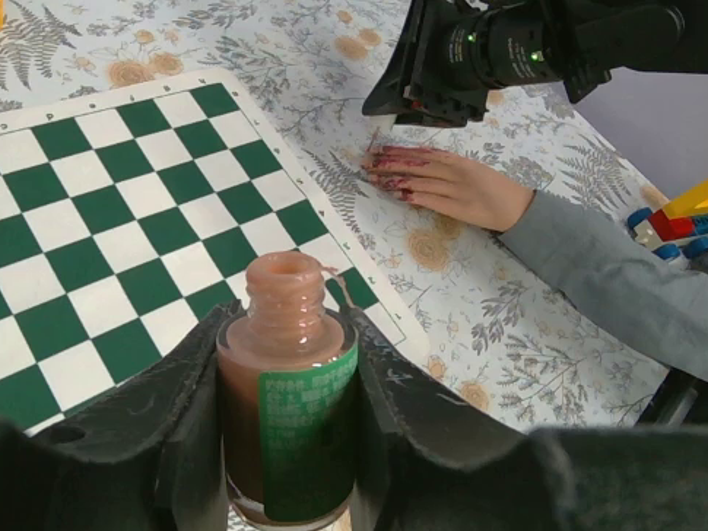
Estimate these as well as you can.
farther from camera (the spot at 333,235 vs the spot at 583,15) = the spot at 333,235
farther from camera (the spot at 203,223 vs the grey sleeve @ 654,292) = the grey sleeve @ 654,292
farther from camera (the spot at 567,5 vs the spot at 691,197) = the spot at 691,197
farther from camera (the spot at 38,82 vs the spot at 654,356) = the spot at 654,356
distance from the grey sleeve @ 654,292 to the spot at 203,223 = 417 millimeters
